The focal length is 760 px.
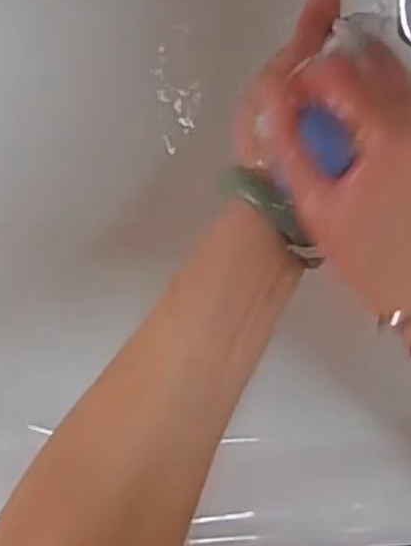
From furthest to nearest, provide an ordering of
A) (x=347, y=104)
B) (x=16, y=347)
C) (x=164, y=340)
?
(x=16, y=347) > (x=164, y=340) > (x=347, y=104)

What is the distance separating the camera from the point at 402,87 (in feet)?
0.99

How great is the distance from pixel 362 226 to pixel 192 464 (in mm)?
125

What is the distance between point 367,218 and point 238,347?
87 mm

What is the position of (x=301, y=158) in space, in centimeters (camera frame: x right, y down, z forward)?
(4.0, -4.8, 31.3)

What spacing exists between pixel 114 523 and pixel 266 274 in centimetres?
12.2

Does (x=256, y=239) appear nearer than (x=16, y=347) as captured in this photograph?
Yes

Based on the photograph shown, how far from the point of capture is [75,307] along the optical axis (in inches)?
19.35

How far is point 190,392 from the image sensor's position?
1.104ft

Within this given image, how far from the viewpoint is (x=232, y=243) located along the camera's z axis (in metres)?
0.34

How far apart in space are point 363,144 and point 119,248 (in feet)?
0.78

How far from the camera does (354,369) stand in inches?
19.11

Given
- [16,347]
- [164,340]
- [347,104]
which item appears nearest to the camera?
[347,104]

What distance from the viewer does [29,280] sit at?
475 mm

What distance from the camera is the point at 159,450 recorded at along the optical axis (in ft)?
1.07

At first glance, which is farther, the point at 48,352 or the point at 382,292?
the point at 48,352

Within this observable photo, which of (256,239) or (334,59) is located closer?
(334,59)

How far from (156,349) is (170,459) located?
0.04 metres

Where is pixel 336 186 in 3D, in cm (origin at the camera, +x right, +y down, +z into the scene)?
(5.4, -3.6, 30.9)

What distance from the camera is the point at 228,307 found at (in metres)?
0.35

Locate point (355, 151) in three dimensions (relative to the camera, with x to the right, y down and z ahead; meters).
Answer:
(0.061, -0.049, 0.301)

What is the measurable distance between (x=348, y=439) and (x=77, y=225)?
0.22 meters

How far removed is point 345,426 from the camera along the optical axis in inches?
19.62
